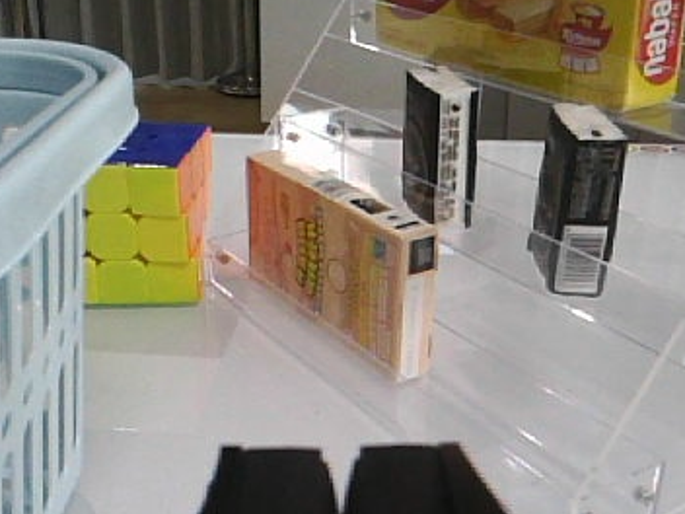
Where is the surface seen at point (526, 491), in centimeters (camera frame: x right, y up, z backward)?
(8.2, -10.4, -42.9)

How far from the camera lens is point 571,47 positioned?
1.534ft

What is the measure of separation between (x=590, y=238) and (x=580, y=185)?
0.03 metres

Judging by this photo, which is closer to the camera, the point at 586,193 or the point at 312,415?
the point at 586,193

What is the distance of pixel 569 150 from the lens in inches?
16.17

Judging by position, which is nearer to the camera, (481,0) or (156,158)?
(481,0)

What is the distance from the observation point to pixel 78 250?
1.184 feet

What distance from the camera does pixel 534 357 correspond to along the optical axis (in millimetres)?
536

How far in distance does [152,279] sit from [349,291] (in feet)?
0.43

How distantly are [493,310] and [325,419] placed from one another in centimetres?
15.7

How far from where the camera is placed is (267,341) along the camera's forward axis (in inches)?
21.47

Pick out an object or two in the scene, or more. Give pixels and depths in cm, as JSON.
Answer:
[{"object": "tissue", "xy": [576, 197], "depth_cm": 41.4}]

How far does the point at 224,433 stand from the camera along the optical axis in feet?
1.52

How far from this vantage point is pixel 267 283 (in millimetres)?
587

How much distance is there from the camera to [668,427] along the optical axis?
0.48m

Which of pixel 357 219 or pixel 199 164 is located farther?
pixel 199 164

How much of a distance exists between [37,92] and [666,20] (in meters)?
0.28

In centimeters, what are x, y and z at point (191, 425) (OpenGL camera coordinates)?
(-7.4, -8.2, -46.7)
